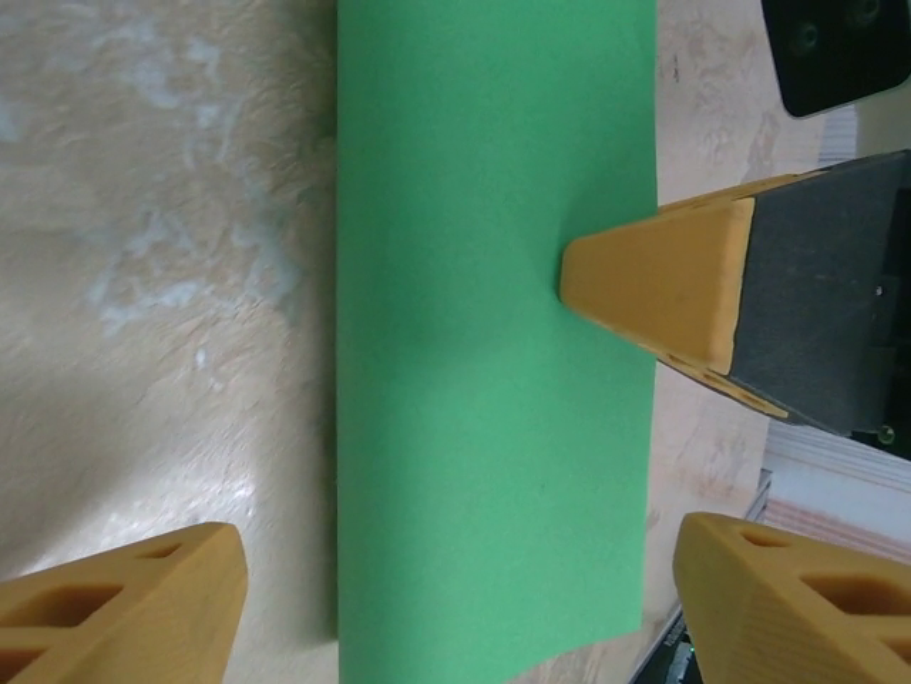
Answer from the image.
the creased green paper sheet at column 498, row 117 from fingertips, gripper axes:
0.9 cm to the right, then 6.3 cm up, then 5.3 cm forward
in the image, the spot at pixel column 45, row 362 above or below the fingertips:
above
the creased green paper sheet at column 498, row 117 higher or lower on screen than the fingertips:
higher
